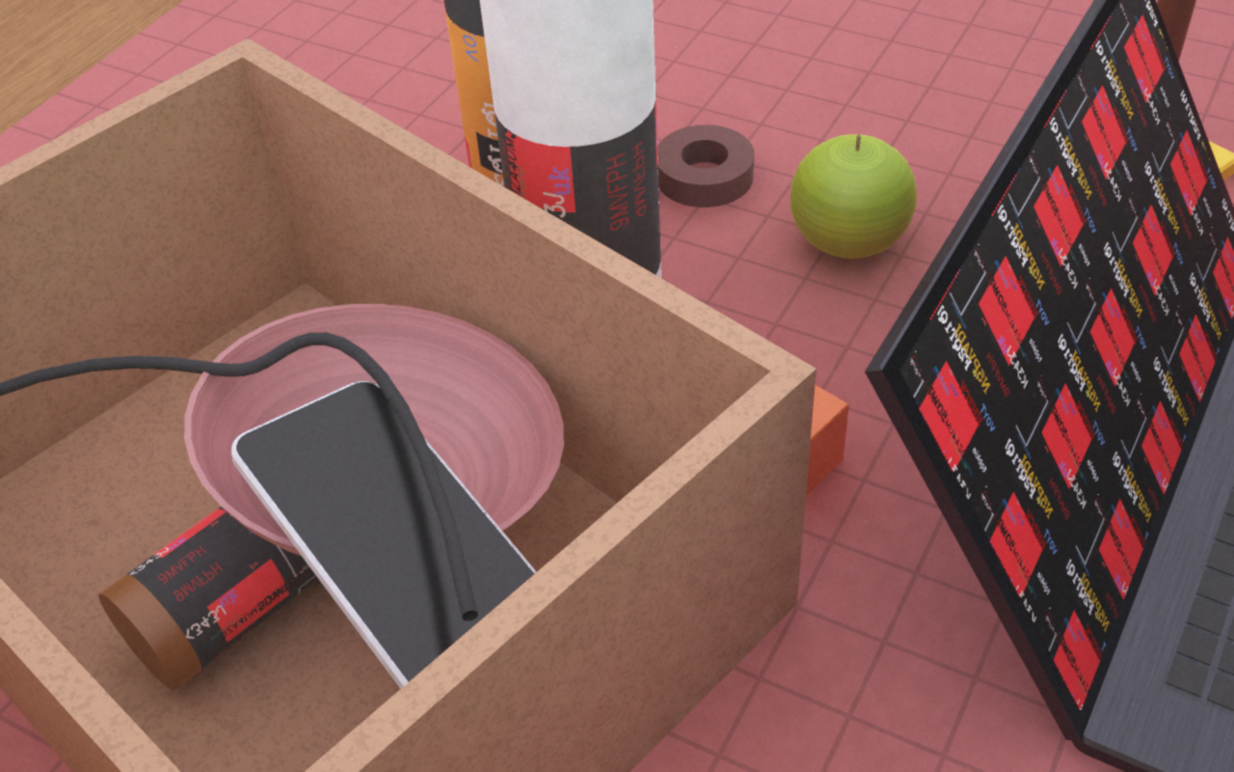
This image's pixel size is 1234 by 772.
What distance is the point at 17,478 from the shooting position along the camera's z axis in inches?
30.60

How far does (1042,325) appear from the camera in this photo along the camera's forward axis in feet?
2.07

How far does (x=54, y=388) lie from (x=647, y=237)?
34.5 cm

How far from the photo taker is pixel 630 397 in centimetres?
67.0

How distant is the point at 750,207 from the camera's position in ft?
3.01

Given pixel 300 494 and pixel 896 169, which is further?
pixel 896 169

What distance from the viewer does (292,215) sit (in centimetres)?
83.6

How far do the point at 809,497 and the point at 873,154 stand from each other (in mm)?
226

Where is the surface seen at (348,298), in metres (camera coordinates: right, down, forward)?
(-0.165, -0.054, 0.847)

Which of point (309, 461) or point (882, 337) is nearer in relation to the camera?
point (309, 461)

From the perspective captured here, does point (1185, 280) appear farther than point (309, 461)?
Yes

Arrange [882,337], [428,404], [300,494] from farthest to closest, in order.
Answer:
1. [882,337]
2. [428,404]
3. [300,494]

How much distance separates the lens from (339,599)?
572mm

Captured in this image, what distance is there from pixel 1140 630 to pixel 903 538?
0.12 meters

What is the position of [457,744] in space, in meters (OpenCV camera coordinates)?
(-0.058, 0.130, 0.499)

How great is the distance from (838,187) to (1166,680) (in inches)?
13.37

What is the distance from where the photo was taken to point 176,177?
768mm

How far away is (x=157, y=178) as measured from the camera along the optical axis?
75.9 centimetres

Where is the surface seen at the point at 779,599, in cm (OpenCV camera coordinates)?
(8.0, 10.5, 67.5)

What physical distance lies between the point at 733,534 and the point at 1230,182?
0.52 meters

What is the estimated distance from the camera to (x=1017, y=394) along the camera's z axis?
0.61 metres

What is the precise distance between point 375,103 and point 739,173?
29.1 centimetres

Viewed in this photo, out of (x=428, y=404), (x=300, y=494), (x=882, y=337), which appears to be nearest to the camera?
(x=300, y=494)
